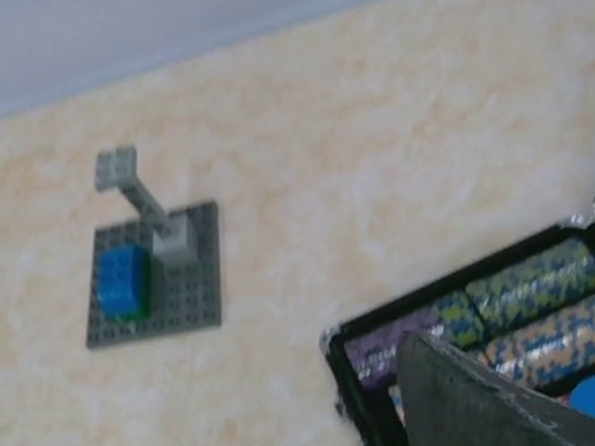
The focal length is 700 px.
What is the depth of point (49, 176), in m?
0.776
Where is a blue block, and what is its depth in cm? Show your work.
Pixel: (123, 262)
Opposite edges: (123, 246), (123, 319)
Apparent span = 319 - 246 = 73 px
Real span: about 6.3 cm
Distance from the camera = focal length * real span / apparent span = 700 * 6.3 / 73 = 60.4 cm
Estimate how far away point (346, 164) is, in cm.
63.1
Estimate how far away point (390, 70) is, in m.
0.667
